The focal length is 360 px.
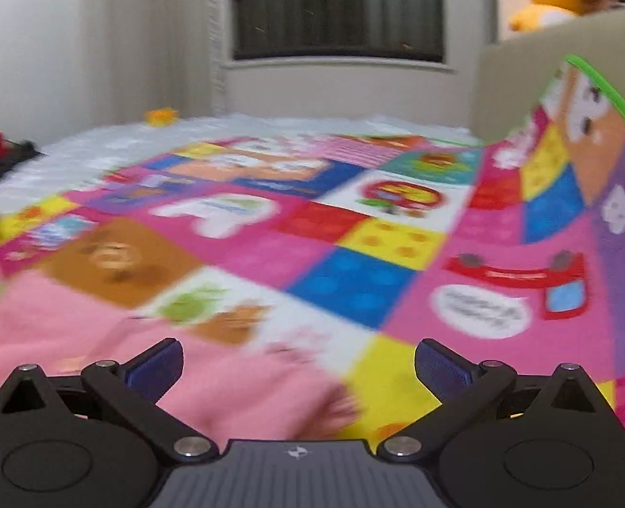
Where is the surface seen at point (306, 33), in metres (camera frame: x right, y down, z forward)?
(-0.026, -1.438, 2.007)

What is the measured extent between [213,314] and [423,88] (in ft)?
6.614

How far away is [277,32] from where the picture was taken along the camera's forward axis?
2052 mm

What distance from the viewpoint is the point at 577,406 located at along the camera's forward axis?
67 mm

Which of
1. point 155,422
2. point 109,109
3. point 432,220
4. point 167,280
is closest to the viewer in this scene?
point 155,422

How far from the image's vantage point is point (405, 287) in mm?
312

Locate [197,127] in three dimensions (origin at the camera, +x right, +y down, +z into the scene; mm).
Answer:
(-386, -429, 1110)

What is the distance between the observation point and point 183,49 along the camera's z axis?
2061mm

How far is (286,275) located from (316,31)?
220.1cm

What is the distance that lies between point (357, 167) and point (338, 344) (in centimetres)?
44.7

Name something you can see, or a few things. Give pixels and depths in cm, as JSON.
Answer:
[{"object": "play mat", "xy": [341, 230], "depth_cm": 41.0}]

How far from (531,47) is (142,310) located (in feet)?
2.482

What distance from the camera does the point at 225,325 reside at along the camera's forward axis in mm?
275

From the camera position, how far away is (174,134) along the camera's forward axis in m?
1.052

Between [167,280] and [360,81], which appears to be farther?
[360,81]

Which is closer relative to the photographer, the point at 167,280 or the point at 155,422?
the point at 155,422

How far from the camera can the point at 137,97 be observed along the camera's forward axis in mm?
2062

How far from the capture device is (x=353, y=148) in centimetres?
76.4
